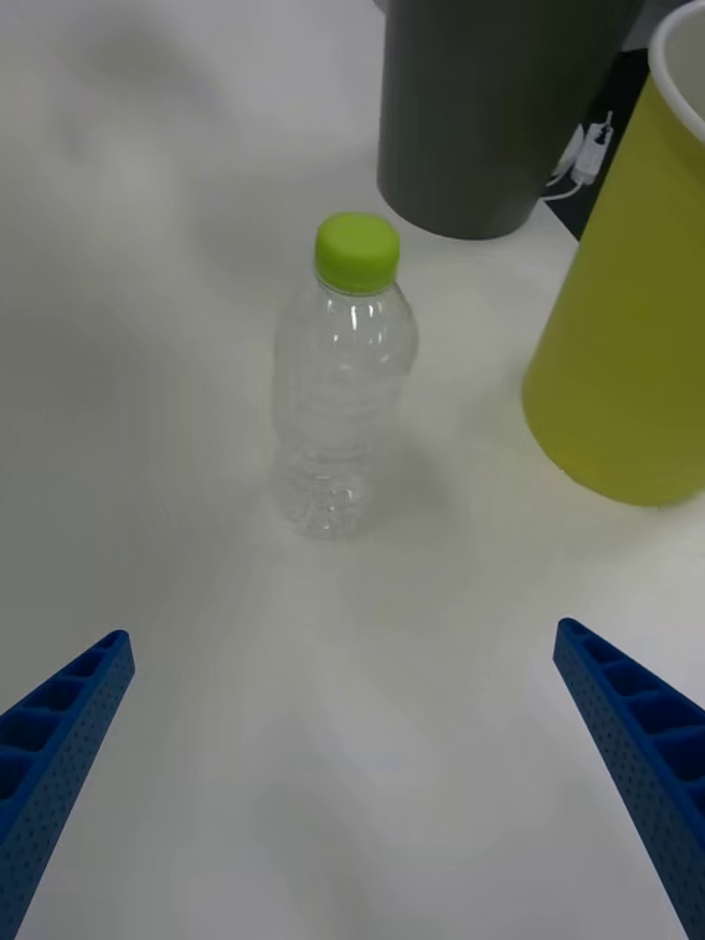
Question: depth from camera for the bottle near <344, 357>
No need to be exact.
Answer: 23cm

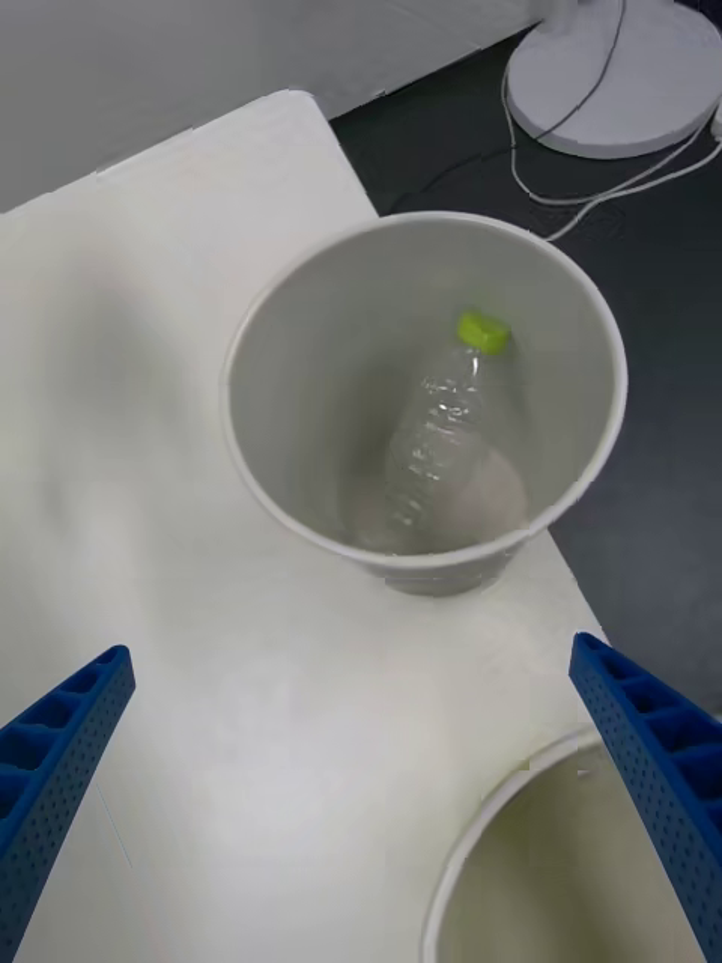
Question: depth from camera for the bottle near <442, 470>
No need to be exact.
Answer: 49cm

